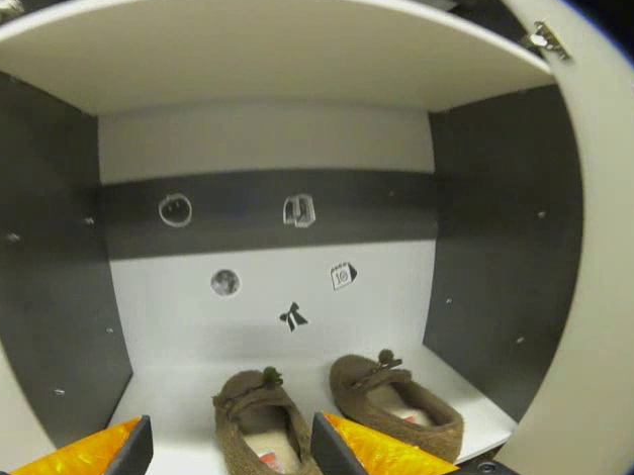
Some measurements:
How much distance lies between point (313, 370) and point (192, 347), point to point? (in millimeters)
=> About 198 millimetres.
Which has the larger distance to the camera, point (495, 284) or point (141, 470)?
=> Point (495, 284), it's more distant.
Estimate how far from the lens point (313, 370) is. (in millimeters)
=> It's roughly 472 millimetres from the lens.
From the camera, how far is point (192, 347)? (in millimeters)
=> About 439 millimetres.
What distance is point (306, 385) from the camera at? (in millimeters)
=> Approximately 427 millimetres.
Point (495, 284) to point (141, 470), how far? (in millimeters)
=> Roughly 434 millimetres in a straight line.
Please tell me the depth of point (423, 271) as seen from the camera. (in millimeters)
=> 537 millimetres from the camera.
